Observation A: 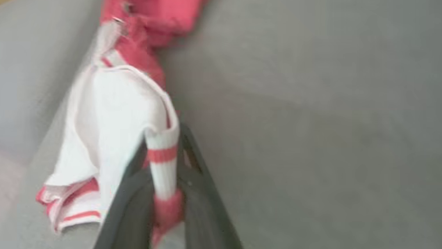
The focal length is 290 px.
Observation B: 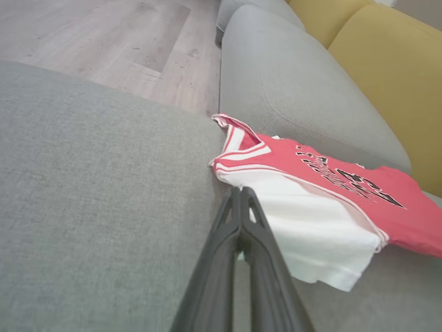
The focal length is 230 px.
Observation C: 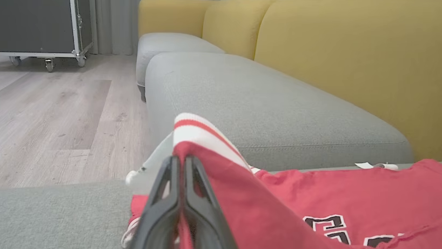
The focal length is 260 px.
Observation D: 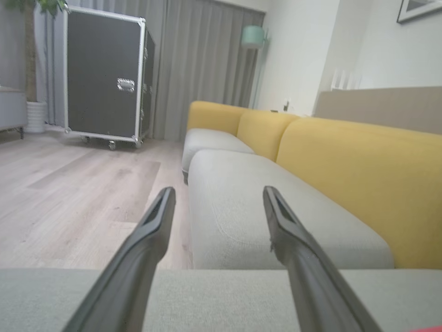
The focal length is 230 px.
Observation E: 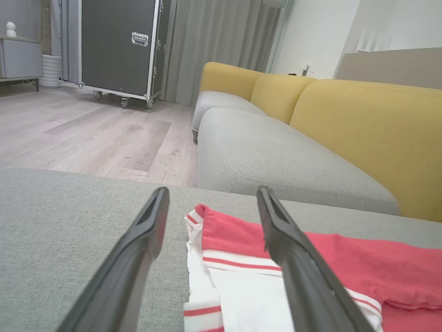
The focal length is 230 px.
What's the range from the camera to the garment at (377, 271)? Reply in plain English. I'd estimate 23.3 centimetres.
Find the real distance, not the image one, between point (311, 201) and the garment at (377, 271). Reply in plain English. My estimate is 36.4 centimetres.
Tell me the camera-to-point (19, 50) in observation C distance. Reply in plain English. 195.4 centimetres, roughly.
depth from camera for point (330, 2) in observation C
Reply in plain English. The depth is 106.0 centimetres.
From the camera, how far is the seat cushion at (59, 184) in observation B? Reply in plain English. Roughly 17.9 centimetres from the viewpoint.
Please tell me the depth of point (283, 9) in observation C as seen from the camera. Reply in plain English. It's roughly 133.5 centimetres from the lens.
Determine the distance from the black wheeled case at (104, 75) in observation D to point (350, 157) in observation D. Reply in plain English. It comes to 222.2 centimetres.
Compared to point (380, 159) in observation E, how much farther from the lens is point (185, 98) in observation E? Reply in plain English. That's about 261.9 centimetres.
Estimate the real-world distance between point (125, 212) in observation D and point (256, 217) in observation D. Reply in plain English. Roughly 87.1 centimetres in a straight line.
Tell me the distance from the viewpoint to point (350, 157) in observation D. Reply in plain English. Estimated at 95.0 centimetres.
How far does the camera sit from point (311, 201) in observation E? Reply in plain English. About 58.9 centimetres.
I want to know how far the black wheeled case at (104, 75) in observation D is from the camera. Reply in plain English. Estimated at 216.5 centimetres.
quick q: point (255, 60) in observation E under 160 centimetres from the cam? no
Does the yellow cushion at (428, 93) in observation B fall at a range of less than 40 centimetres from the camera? no
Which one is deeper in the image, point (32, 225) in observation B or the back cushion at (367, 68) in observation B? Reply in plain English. The back cushion at (367, 68) in observation B is further.
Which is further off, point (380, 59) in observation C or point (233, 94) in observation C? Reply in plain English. Point (380, 59) in observation C is farther.
